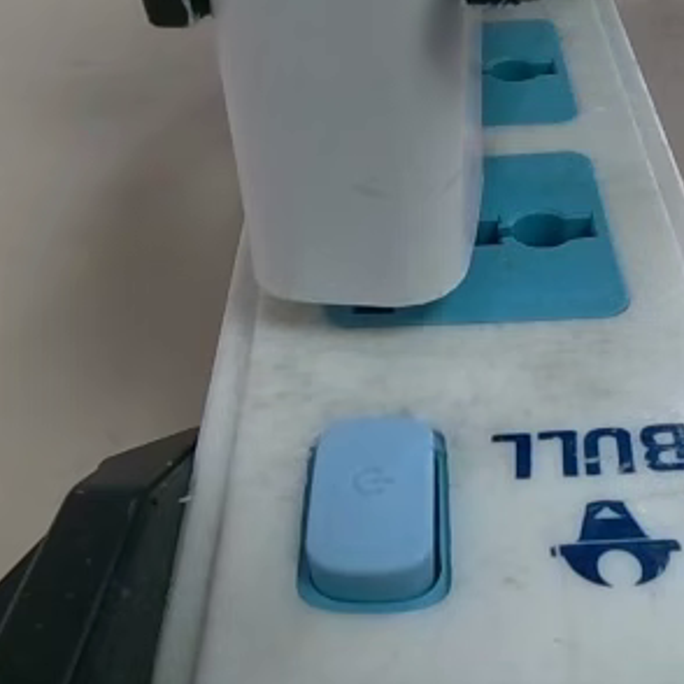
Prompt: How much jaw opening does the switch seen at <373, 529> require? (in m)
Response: Somewhere near 0.011 metres.

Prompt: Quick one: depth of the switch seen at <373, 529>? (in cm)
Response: It's about 7.8 centimetres away.

